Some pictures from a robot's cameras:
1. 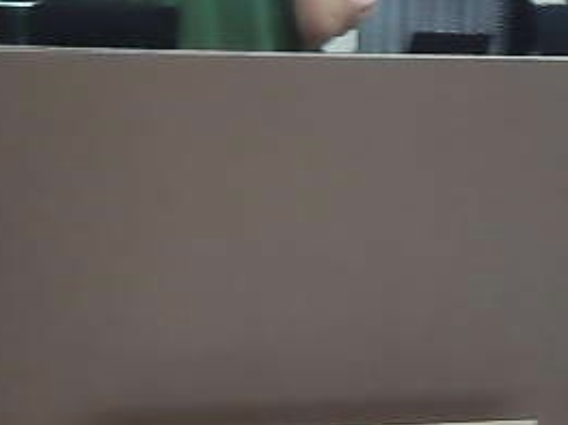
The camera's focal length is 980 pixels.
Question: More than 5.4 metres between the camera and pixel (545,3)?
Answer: No.

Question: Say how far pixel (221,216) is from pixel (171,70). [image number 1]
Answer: 0.116 metres.

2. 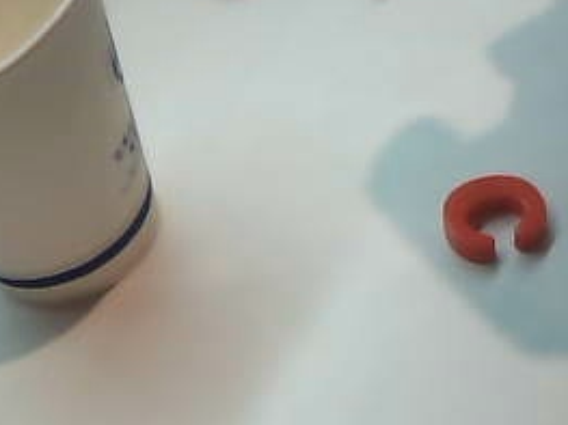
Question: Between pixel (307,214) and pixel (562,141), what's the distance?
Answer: 0.067 metres.

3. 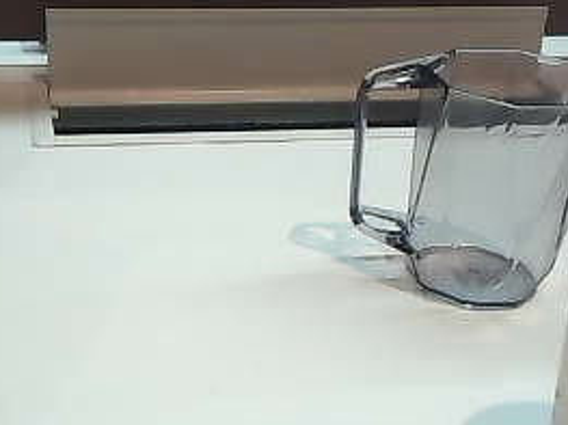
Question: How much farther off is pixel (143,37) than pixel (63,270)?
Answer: 0.226 metres.

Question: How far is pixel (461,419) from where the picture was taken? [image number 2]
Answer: 0.219 metres.

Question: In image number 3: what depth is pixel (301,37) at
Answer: 0.722 metres.

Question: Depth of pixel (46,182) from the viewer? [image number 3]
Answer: 0.553 metres.

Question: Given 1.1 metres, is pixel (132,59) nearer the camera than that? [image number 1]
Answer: Yes.

